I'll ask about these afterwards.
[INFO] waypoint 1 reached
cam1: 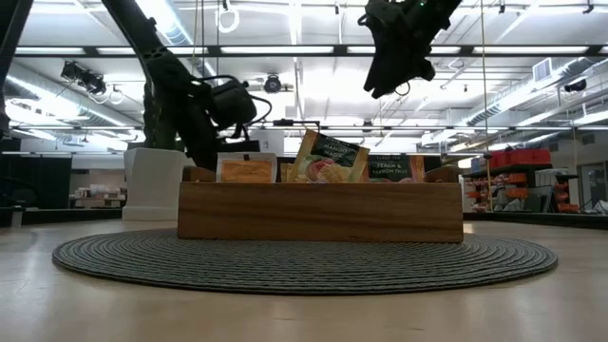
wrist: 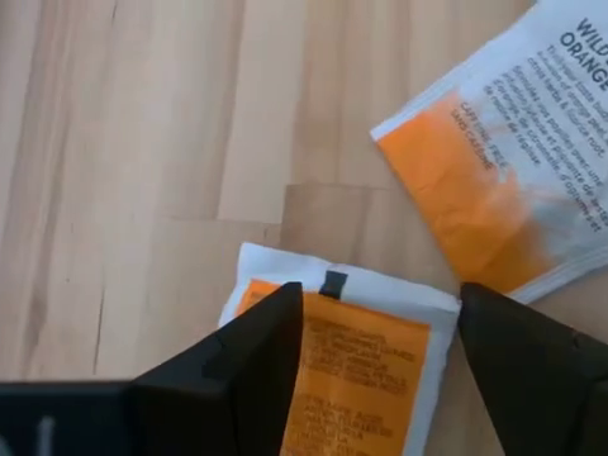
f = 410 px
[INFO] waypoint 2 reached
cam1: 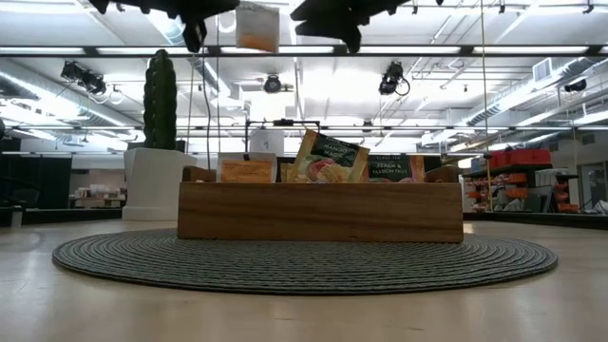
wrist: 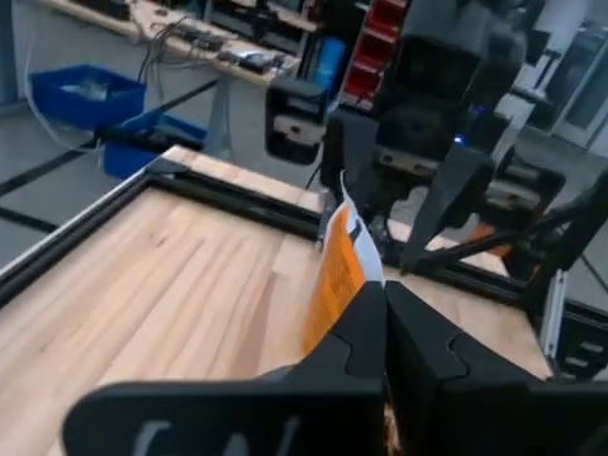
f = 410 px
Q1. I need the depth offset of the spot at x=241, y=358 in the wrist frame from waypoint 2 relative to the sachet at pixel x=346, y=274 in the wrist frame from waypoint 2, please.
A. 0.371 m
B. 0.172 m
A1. A

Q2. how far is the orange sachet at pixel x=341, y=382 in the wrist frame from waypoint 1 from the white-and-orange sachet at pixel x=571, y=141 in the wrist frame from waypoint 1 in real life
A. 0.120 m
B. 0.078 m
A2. B

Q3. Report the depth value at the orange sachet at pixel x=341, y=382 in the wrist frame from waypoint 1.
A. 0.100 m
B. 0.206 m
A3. A

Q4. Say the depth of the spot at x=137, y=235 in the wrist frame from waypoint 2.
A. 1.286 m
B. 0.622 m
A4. B

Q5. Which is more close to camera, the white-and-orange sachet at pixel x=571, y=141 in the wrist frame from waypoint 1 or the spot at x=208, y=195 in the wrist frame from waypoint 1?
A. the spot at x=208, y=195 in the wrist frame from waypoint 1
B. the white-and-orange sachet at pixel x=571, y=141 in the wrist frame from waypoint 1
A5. B

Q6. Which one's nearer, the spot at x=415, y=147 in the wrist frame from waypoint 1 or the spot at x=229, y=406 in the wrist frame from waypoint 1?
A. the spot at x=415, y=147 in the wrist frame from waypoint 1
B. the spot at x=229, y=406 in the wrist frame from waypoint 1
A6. B

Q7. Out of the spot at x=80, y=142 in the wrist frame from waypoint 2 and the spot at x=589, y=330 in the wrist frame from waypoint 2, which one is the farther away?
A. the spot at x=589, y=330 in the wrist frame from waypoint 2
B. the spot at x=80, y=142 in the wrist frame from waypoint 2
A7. B

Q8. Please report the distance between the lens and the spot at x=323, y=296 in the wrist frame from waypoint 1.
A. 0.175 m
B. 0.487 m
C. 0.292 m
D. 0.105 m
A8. D

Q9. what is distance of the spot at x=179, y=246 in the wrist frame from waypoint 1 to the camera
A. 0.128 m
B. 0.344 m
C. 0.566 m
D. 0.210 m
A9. A

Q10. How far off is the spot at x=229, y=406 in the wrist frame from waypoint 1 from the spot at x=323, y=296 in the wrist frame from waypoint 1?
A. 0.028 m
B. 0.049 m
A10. B

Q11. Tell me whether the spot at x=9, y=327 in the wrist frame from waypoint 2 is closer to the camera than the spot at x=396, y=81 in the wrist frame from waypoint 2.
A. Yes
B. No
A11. B

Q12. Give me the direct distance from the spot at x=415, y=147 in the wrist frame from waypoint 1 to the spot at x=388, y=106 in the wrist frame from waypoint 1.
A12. 0.015 m

